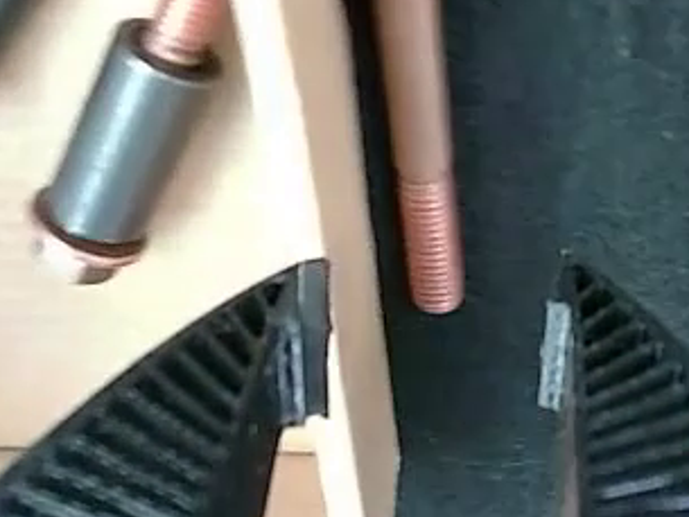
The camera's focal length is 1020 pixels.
Depth estimate for the loose copper bolt @ (410,100), please.
Answer: 16.2 cm
Please tell me the depth of the surface at (301,294) as seen from the camera.
Answer: 12.6 cm
I need to know which is nearer the camera, the surface at (57,402) or the surface at (294,360).
Answer: The surface at (294,360)
Is the surface at (577,19) nearer to the camera than the surface at (504,511), or the other way round?
Answer: The surface at (577,19)
Which of the surface at (633,344) and the surface at (188,95) is at the greater distance from the camera?
Answer: The surface at (188,95)
What distance is there between the surface at (504,511) and the loose copper bolt @ (410,100)?
Answer: 9.7 cm
Distance between the surface at (301,294) and the surface at (577,19) please
Answer: 6.6 cm
